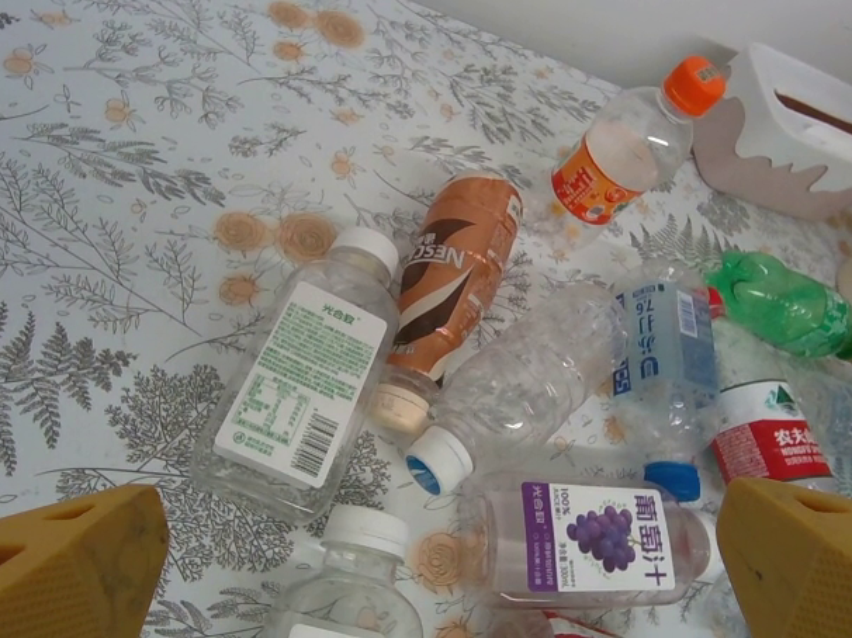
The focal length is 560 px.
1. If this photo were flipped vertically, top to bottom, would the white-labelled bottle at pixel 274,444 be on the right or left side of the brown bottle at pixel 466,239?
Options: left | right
left
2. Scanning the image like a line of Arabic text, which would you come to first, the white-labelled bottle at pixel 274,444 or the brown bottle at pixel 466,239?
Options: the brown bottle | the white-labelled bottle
the brown bottle
